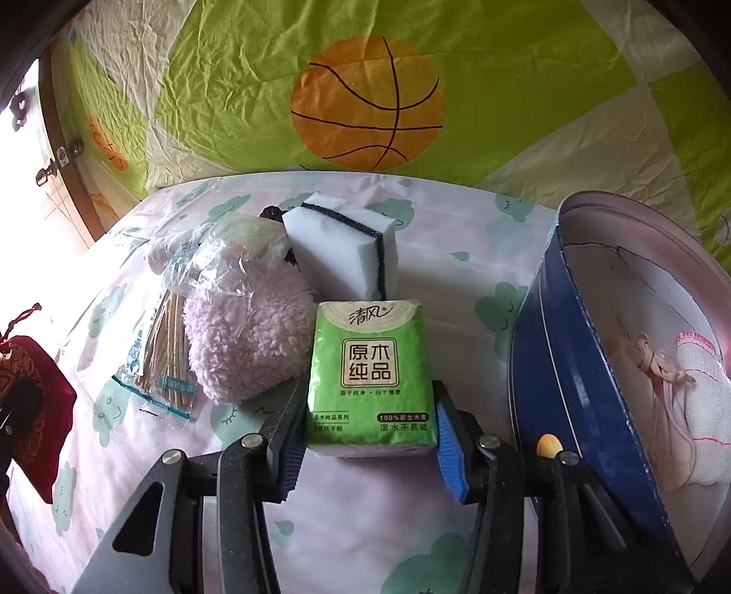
- If you measured from the camera, how much farther would the surface at (374, 290) be than the surface at (305, 546)? A rough figure will do. Say it as you would aloud.
- five centimetres
- How distant is the surface at (358, 196) from the surface at (305, 546)? A rough figure will do. Say it as you would aloud.
- twenty-seven centimetres
- depth from camera for the surface at (422, 517)
A rough figure will do. Say it as you would aloud.
- nine centimetres
- Between the surface at (185, 164) and the surface at (390, 494), which is further from where the shot was taken?
- the surface at (185, 164)
- How far back from the lens is the surface at (358, 196)? A rough figure will do. Say it as you would aloud.
- twenty-six centimetres
